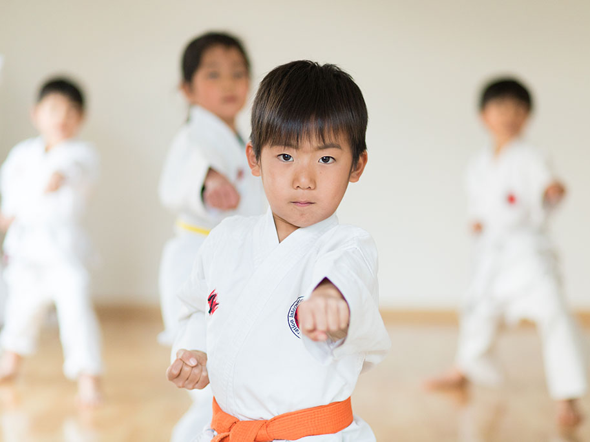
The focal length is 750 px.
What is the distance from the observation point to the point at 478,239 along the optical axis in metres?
3.67

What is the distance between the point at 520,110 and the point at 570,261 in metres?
1.86

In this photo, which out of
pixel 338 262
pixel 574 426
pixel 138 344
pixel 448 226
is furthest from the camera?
pixel 448 226

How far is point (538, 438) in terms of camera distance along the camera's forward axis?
2792mm

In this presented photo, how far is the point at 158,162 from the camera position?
201 inches

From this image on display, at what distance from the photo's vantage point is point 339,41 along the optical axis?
16.7 ft

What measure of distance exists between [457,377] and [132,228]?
8.42ft

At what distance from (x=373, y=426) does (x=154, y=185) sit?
2785mm

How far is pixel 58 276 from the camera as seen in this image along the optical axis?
11.4ft

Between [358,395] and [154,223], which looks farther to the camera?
[154,223]

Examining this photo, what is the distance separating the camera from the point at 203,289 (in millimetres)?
1311

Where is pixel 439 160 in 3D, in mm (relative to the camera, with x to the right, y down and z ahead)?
(998, -419, 5158)

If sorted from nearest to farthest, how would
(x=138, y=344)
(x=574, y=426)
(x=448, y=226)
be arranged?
(x=574, y=426)
(x=138, y=344)
(x=448, y=226)

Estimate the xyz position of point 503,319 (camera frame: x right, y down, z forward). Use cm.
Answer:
(97, 45, 346)

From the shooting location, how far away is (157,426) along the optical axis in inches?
113

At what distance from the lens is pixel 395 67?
16.9 feet

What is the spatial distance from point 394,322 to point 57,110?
2641 mm

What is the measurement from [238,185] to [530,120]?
11.6ft

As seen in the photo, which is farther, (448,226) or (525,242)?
(448,226)

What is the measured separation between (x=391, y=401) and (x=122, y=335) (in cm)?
202

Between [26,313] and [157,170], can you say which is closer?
[26,313]

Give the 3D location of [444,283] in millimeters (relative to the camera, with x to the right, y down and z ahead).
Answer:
(1028, 432, 5150)

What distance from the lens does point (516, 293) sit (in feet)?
10.9
